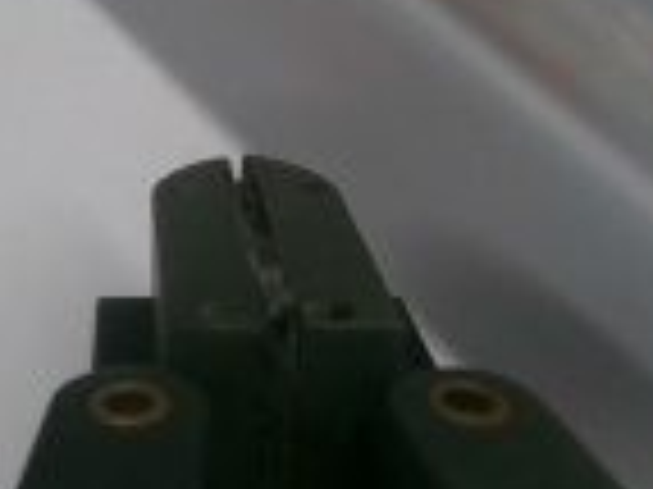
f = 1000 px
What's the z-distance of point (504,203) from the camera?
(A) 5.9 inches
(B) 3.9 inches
A
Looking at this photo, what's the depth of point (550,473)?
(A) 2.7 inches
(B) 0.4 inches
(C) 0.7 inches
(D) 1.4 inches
A
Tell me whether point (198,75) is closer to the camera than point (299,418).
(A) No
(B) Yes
A
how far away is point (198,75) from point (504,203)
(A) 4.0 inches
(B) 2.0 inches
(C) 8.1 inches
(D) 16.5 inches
B
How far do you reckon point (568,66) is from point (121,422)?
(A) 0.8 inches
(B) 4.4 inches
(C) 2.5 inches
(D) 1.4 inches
B
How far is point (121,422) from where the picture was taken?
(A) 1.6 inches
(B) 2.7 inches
B
